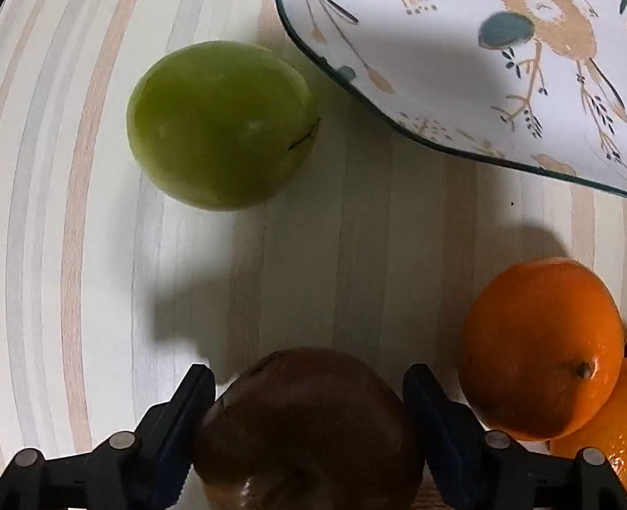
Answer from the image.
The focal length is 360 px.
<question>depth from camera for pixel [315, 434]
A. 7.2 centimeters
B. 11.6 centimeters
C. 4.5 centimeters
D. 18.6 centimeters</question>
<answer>A.</answer>
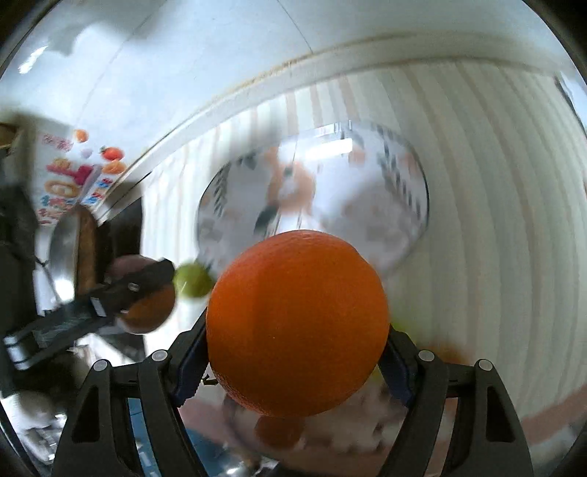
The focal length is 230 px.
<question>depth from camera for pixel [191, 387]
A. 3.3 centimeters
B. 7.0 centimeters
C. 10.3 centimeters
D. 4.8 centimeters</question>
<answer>B.</answer>
